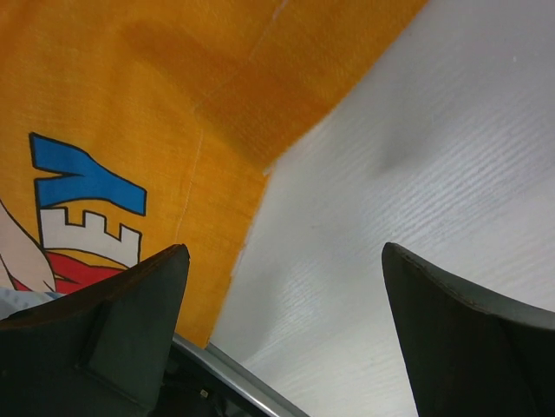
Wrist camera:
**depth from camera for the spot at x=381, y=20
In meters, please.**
0.135

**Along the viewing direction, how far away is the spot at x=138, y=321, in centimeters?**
10.0

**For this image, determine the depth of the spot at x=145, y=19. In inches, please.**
6.4

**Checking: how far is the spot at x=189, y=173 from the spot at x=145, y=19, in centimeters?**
8.2

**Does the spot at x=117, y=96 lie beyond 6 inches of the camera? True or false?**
True.

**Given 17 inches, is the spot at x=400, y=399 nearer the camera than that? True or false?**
True.

